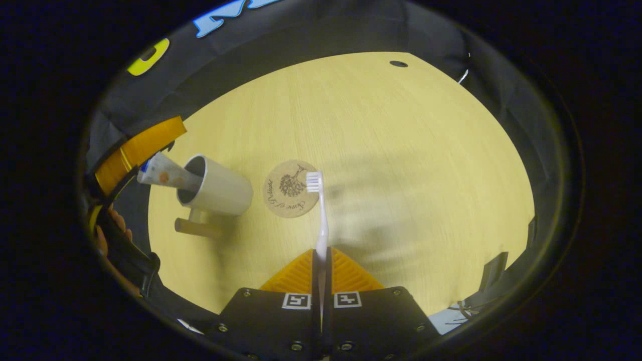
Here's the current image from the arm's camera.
Between pixel (228, 122) and pixel (344, 198), the object deeper in the scene is pixel (228, 122).
The estimated distance from pixel (454, 235) to pixel (322, 159) is 22 centimetres.
The difference in camera distance, pixel (217, 292) minus pixel (454, 235), is 5 centimetres.
The real-world distance between pixel (217, 292) and pixel (228, 122) is approximately 43 centimetres.
The estimated depth of pixel (423, 213) from the camera is 17 centimetres.
Going straight from pixel (344, 198) to pixel (211, 232) covers 19 centimetres.
